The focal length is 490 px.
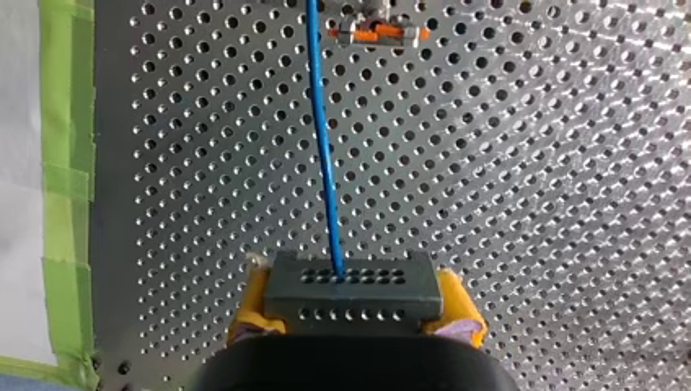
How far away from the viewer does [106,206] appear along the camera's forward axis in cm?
41.6

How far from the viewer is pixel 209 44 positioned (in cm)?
35.8

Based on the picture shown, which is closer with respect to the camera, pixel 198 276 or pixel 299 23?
pixel 299 23

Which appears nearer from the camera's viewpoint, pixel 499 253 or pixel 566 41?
pixel 566 41

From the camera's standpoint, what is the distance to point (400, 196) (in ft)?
1.31

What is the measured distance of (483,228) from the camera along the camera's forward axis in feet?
1.33

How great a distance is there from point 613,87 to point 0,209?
0.51 meters

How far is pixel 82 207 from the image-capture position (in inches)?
16.46

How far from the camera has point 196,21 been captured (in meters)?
0.35

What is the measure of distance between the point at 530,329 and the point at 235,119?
1.040 ft

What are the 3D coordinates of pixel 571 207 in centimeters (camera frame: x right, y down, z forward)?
(18.0, -0.1, 39.6)

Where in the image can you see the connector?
[351,285]

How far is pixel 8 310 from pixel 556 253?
0.51 m

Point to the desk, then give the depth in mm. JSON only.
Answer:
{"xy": [530, 202], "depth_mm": 395}

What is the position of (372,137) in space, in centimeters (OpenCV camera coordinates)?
(1.9, -5.6, 37.9)

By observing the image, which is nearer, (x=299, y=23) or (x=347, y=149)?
(x=299, y=23)

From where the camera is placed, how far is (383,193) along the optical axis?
402 millimetres

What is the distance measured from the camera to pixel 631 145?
37.2 cm

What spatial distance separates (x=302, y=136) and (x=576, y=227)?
0.766 feet
